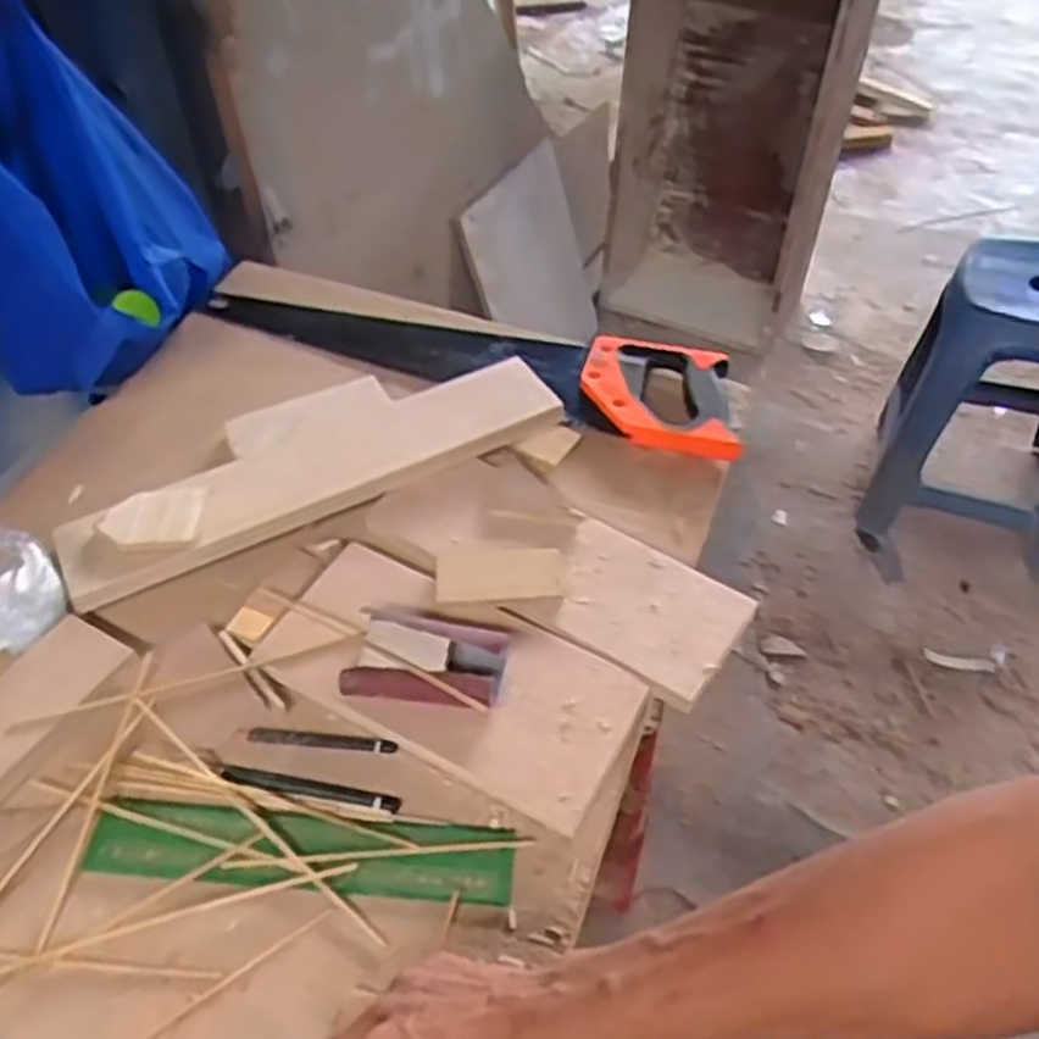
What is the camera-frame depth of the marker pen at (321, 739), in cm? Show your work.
Edges: (245, 734), (398, 747)
True size across the view ≈ 10.0 cm
Size in the image = √((398 − 245)² + (747 − 734)²) = 154 px
Focal length ≈ 970 px
Depth = focal length × true size ÷ size in the image = 970 × 10.0 ÷ 154 = 63.0 cm
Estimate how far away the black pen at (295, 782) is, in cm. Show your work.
Edges: (215, 764), (402, 805)
True size across the view ≈ 12.1 cm
Size in the image = √((402 − 215)² + (805 − 764)²) = 191 px
Depth = focal length × true size ÷ size in the image = 970 × 12.1 ÷ 191 = 61.5 cm
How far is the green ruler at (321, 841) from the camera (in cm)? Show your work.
Edges: (92, 835), (512, 868)
True size across the view ≈ 25.6 cm
Size in the image = √((512 − 92)² + (868 − 835)²) = 421 px
Depth = focal length × true size ÷ size in the image = 970 × 25.6 ÷ 421 = 59.0 cm
